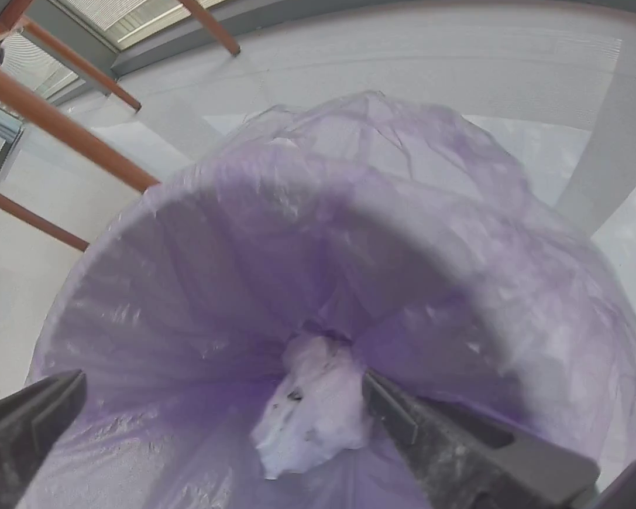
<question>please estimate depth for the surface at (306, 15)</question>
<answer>~48.0 centimetres.</answer>
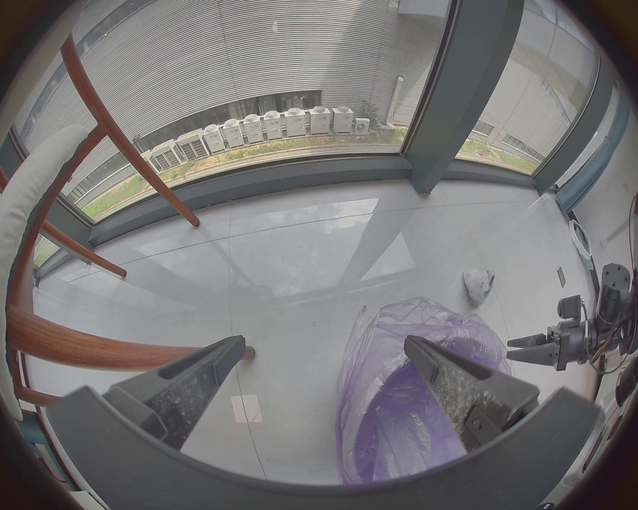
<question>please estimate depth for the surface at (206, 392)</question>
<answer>~5.6 centimetres.</answer>
